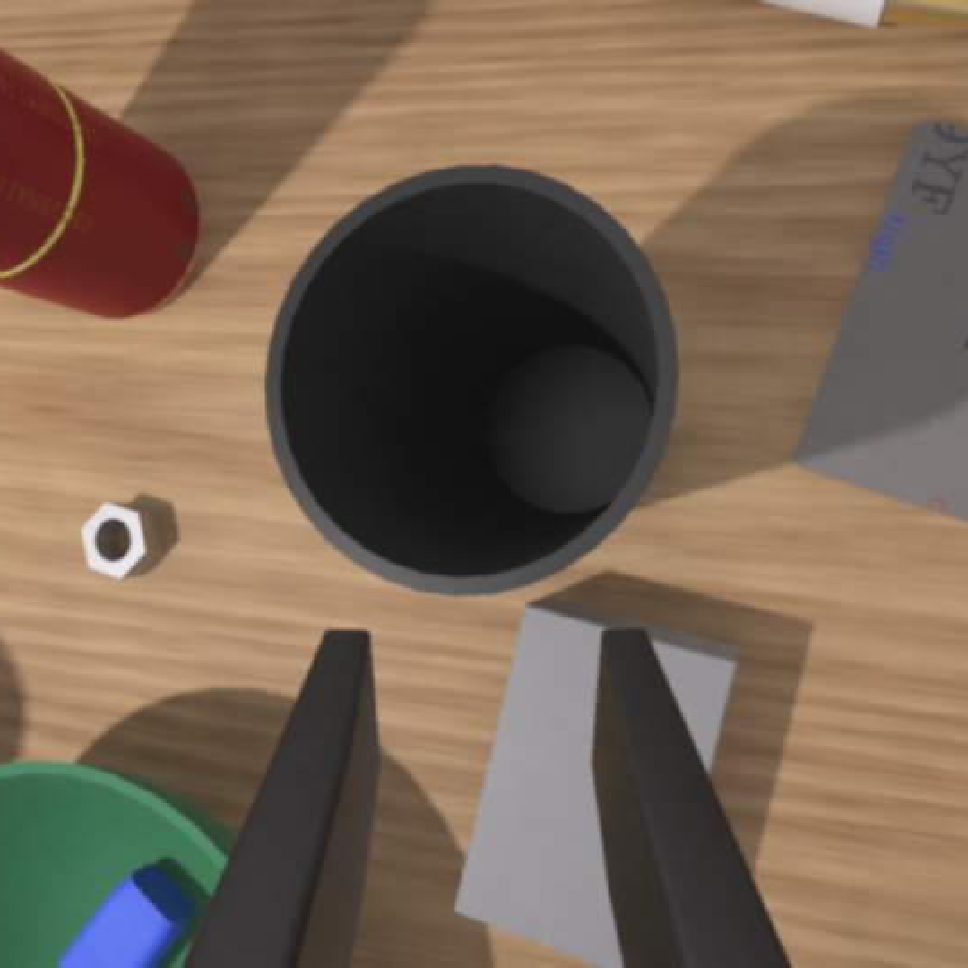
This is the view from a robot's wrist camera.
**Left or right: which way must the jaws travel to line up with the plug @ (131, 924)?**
Left.

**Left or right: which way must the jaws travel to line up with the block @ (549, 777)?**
Right.

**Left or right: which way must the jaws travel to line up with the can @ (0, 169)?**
Left.

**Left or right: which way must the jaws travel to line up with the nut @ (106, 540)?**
Left.

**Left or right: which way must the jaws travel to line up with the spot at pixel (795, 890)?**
Right.

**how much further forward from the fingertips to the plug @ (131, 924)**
3.5 inches.

